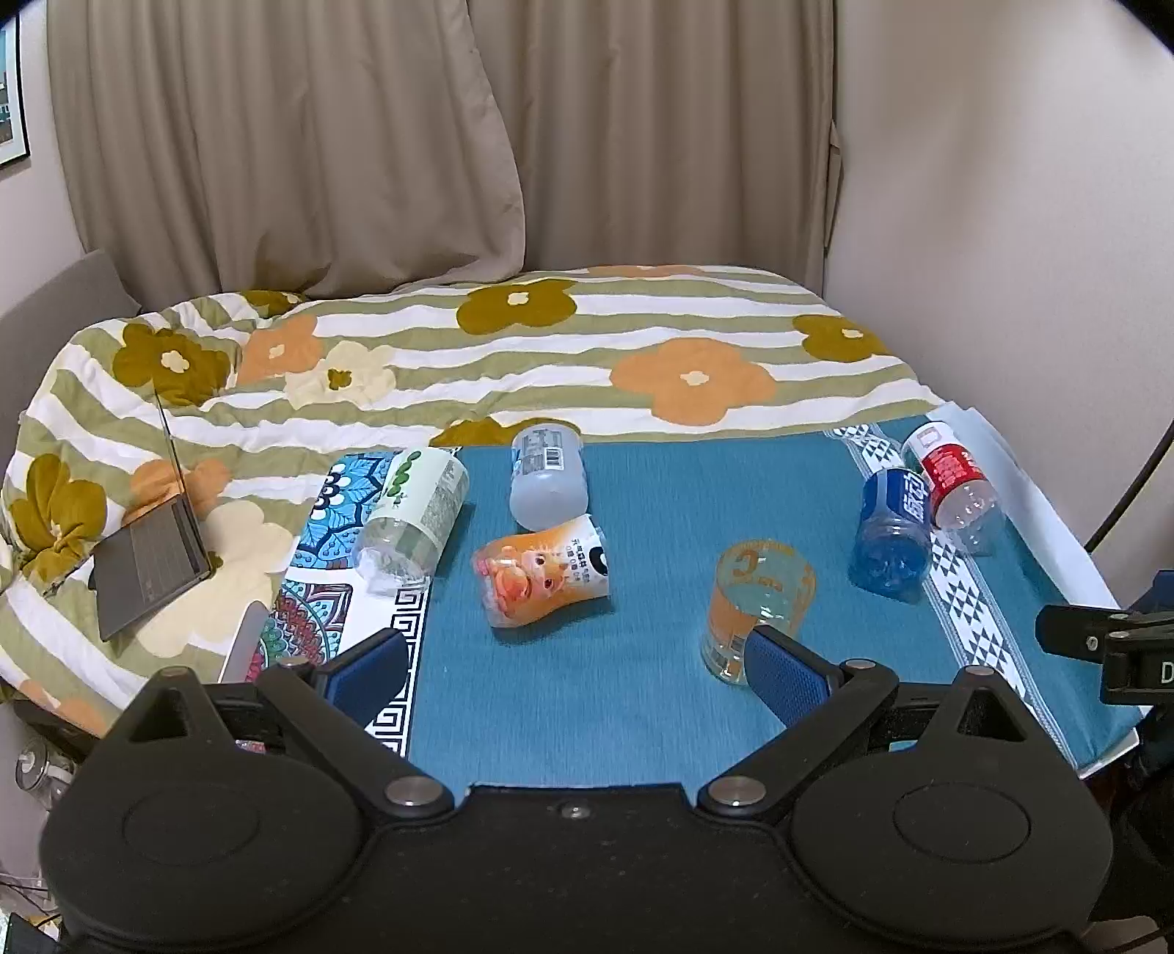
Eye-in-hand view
Prompt: If the laptop were pushed directly away from the orange cartoon cup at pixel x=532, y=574, would it move to the right or left in the image?
A) right
B) left
Response: B)

Prompt: Would a small pan to the right move the laptop closer to the edge of the picture?
A) no
B) yes
Response: B)

Prompt: If the camera's view of one object were obstructed by the other after lining them up, which would be getting obstructed, the orange cartoon cup or the laptop?
A) the laptop
B) the orange cartoon cup
Response: A)

Prompt: For the laptop and the orange cartoon cup to be equally far from the camera by moving only the orange cartoon cup, should the orange cartoon cup go toward the camera or away from the camera?
A) toward the camera
B) away from the camera
Response: B)

